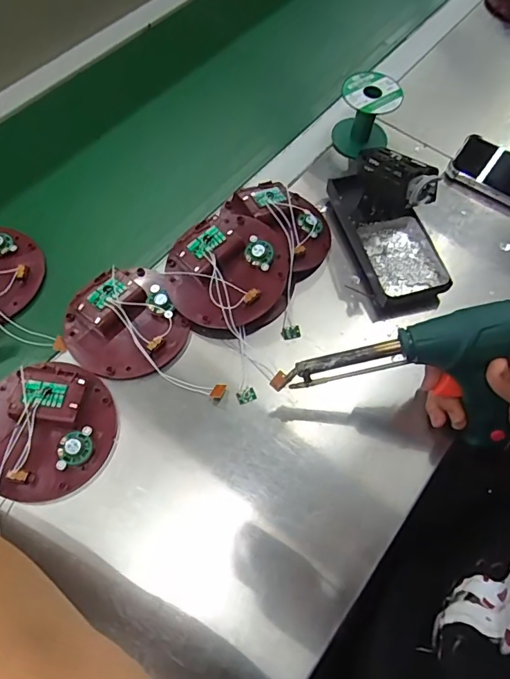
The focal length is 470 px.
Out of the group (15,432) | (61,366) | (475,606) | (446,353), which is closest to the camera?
(475,606)

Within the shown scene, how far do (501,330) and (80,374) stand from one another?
0.35m

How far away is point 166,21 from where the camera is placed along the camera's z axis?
26.99 inches

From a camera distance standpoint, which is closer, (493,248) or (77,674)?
(77,674)

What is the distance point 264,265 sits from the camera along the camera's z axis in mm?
464

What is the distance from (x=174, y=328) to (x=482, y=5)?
28.98 inches

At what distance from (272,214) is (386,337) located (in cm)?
17.4

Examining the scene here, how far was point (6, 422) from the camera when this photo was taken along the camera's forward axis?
41.7cm

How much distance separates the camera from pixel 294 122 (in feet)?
2.52

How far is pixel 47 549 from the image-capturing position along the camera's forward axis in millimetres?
441

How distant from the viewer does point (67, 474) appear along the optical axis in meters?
0.40

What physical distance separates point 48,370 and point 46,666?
0.890ft

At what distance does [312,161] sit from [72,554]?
0.51 metres

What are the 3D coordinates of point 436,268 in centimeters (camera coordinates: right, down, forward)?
(19.2, -7.5, 49.9)

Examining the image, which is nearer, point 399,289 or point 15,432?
point 15,432

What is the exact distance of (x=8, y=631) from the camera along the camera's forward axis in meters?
0.22

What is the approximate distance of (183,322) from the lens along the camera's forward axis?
463 millimetres

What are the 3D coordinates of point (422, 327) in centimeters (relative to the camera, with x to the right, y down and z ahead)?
(12.8, -0.9, 36.0)

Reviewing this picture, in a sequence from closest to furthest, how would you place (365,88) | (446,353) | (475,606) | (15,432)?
(475,606)
(446,353)
(15,432)
(365,88)

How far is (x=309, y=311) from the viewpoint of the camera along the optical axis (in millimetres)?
485

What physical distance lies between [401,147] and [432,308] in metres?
0.24

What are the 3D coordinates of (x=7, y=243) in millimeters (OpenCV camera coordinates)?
(-260, -100, 494)

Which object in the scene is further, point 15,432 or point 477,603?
point 15,432
